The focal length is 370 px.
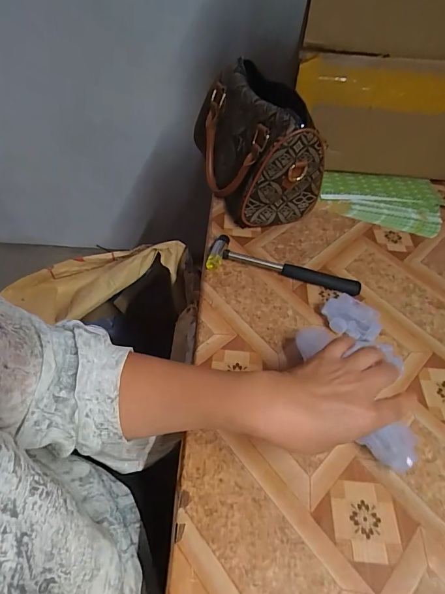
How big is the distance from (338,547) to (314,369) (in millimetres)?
155

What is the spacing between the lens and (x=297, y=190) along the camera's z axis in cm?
56.6

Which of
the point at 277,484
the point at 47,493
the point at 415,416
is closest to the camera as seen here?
the point at 47,493

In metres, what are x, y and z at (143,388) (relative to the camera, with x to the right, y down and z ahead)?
(-0.064, 0.074, 0.307)

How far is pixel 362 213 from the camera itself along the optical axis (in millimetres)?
637

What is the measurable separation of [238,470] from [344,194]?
0.501 meters

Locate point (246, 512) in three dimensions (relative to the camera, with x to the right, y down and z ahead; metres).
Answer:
(0.021, 0.190, 0.331)

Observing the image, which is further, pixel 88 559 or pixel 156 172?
pixel 156 172

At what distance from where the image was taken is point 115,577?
299 mm

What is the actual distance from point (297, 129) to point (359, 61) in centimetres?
21.9

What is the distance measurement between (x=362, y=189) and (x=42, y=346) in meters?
0.593

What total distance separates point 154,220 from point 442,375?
4.870 feet

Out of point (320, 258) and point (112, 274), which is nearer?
point (320, 258)

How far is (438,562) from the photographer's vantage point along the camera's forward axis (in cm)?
31.7

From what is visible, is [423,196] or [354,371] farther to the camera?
[423,196]

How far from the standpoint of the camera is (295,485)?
1.144ft

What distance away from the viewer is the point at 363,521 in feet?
1.093

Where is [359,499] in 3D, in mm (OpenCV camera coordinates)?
(126, 186, 346)

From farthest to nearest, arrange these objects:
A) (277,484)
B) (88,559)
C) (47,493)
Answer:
(277,484)
(88,559)
(47,493)

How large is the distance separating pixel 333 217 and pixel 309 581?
0.502m

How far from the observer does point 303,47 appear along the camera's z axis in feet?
1.905

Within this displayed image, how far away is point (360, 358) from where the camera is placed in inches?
12.73

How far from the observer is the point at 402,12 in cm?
70.1
